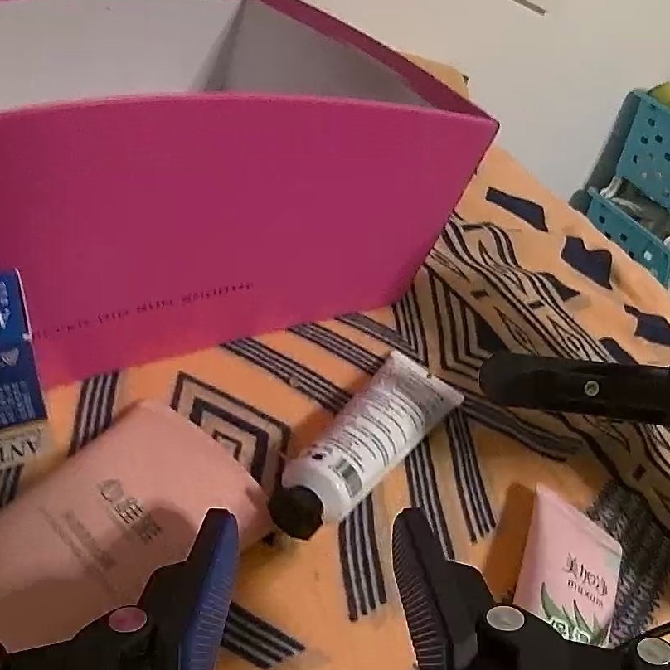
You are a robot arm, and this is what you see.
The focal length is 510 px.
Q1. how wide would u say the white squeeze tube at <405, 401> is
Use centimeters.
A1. 2.4 centimeters

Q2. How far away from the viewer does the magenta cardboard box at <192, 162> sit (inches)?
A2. 5.0 inches

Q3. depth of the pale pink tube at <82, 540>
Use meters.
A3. 0.120 meters

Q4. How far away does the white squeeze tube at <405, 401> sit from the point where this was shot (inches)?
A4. 7.5 inches

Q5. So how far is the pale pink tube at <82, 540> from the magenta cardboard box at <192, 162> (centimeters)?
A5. 10.5 centimeters

